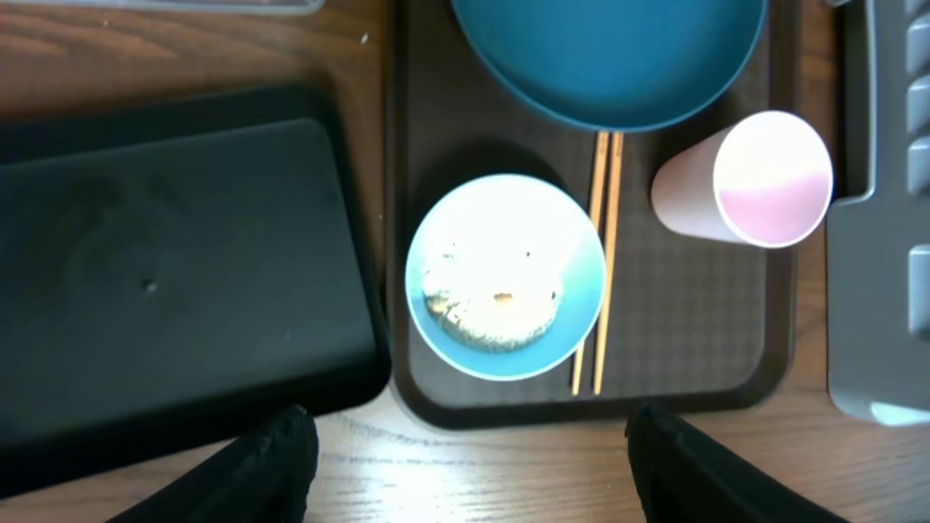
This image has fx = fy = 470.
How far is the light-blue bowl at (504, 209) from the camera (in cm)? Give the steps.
Real size: about 12.3 cm
Opposite edges: (505, 175), (505, 379)
Size in the image = 379 - 175 = 204 px
Distance = focal length * real size / size in the image = 470 * 12.3 / 204 = 28.3 cm
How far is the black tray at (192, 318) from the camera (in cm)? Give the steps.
Real size: about 19.9 cm
Opposite edges: (146, 107), (198, 445)
Size in the image = sqrt((198 - 146)^2 + (445 - 107)^2) = 342 px
Distance = focal length * real size / size in the image = 470 * 19.9 / 342 = 27.3 cm
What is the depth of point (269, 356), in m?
0.300
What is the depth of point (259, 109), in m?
0.283
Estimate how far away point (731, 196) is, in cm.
31.4
